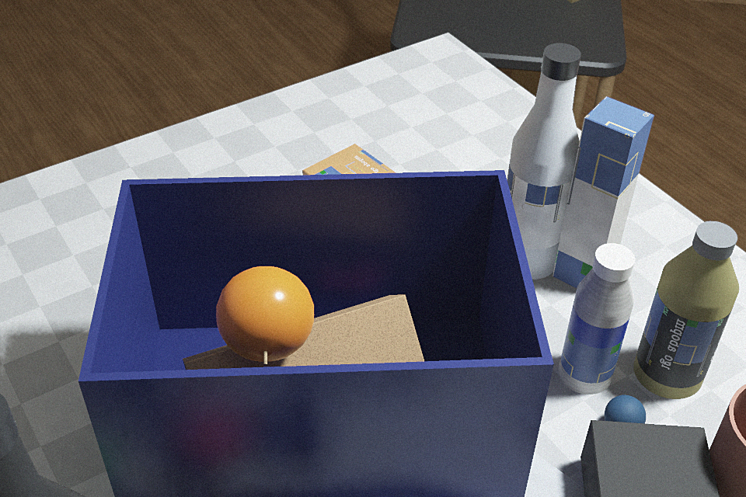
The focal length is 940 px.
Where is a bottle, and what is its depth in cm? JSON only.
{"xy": [688, 314], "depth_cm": 73.4}
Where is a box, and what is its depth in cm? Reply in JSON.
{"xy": [601, 185], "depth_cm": 80.9}
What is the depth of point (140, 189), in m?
0.734
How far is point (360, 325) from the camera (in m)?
0.723
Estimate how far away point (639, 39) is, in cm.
266.7
